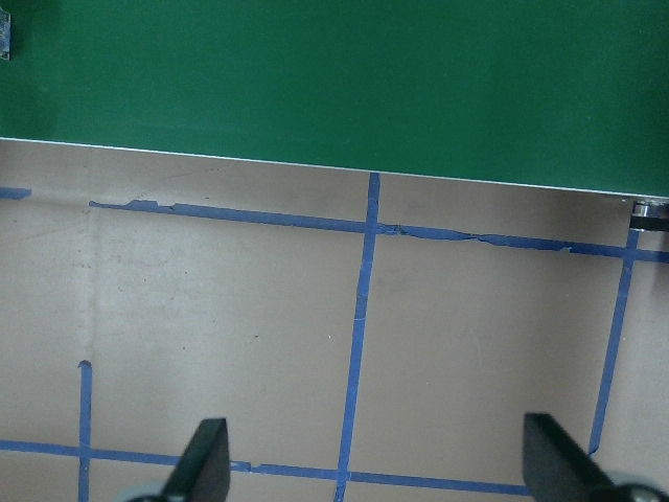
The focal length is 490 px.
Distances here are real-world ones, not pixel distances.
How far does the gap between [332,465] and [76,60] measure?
0.406 meters

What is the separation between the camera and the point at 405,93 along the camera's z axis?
35.1 centimetres

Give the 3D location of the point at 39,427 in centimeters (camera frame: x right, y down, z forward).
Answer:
(-28.1, 16.7, 45.7)

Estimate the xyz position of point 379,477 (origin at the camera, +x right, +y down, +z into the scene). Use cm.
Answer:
(4.2, 21.8, 46.8)

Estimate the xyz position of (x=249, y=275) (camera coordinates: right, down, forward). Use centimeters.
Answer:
(-7.9, 2.2, 44.0)

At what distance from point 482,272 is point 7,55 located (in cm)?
41.3

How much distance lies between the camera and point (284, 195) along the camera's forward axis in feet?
1.414

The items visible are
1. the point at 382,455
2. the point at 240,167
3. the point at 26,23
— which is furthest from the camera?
the point at 382,455

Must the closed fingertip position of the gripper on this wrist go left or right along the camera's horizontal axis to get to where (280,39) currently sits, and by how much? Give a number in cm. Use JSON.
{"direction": "left", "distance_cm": 5.2}

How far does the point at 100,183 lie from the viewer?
1.402 ft

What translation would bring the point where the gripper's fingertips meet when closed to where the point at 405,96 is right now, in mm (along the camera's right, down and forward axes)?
(38, -169, 191)

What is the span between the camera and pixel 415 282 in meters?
0.443

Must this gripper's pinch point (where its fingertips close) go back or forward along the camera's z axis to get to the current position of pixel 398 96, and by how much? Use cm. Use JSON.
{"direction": "forward", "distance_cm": 19.1}

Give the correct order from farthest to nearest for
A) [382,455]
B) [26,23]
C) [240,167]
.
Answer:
[382,455] > [240,167] > [26,23]

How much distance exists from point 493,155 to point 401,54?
3.88 inches

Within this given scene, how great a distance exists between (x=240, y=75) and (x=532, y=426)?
30.1 centimetres

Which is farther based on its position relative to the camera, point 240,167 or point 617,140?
point 240,167

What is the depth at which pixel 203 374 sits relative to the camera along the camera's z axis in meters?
0.453

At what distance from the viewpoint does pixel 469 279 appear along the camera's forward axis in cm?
44.4

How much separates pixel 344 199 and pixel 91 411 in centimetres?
30.9

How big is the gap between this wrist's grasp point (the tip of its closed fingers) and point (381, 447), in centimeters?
33.2

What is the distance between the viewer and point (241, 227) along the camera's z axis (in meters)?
0.434

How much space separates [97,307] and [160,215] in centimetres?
10.4

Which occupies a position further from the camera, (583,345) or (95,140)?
(583,345)

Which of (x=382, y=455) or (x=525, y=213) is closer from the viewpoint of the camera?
(x=525, y=213)

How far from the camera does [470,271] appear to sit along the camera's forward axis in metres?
0.443

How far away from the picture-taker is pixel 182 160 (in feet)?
1.396
